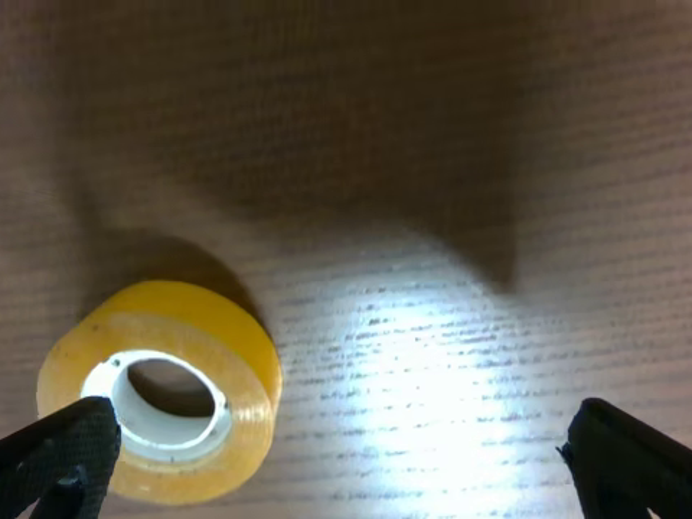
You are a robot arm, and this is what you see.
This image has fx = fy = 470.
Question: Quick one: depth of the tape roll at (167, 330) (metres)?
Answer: 0.101

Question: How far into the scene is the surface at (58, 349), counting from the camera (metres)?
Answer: 0.105

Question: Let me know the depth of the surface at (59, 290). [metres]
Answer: 0.120

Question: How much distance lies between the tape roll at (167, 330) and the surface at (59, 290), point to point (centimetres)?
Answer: 4.1

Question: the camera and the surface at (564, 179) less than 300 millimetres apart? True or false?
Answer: True.

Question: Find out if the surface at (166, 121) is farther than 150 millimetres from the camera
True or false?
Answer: False.

